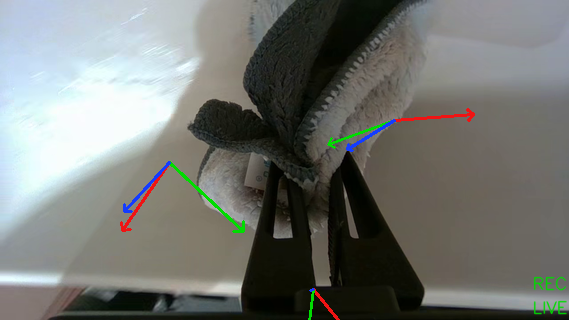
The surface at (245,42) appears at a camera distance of 0.18 meters.
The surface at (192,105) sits 0.21 meters from the camera.
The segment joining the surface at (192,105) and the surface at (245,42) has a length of 0.06 meters.
